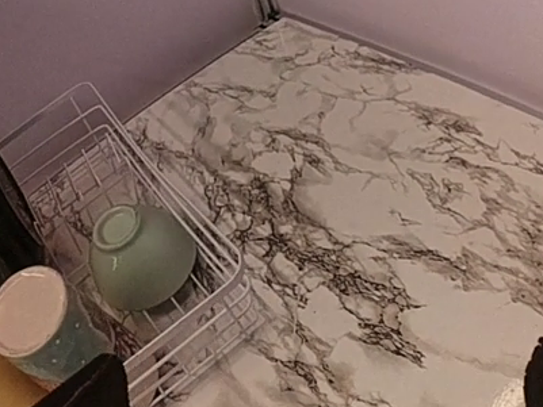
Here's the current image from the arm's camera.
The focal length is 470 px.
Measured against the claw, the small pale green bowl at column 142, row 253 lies left.
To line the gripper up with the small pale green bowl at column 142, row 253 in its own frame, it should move 0.161 m to the left and 0.175 m down.
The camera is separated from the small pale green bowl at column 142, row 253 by 0.401 m.
